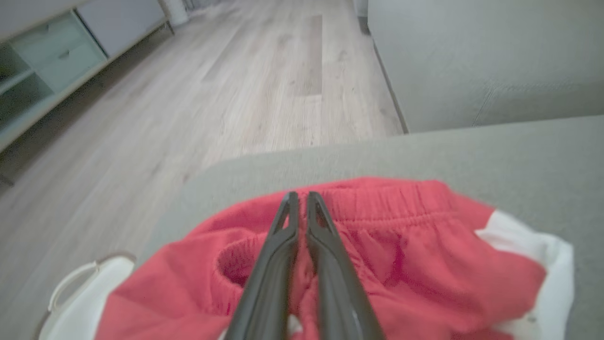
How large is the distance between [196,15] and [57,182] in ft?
8.129

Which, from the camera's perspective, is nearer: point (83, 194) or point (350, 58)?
point (83, 194)

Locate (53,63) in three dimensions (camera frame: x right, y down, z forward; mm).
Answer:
(-1361, -638, 1174)

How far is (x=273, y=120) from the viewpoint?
101.8 cm

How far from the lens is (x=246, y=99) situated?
1.171 metres

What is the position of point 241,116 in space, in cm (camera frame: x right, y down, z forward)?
(-28.4, -29.7, 107.8)

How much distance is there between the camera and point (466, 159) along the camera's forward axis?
9.62 inches

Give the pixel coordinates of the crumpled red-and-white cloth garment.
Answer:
(401, 246)

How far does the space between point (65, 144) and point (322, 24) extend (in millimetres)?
1787

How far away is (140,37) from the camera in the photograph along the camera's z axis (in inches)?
69.20

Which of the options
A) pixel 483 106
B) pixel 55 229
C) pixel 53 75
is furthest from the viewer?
pixel 53 75

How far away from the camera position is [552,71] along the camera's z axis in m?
0.346

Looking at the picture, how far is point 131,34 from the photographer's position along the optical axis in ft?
5.509

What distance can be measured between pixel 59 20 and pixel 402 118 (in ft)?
6.229

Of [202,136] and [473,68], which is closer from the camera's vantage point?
[473,68]

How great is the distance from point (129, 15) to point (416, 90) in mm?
2156

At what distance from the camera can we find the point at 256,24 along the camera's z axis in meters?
1.958

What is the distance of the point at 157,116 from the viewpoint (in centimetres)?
121.1
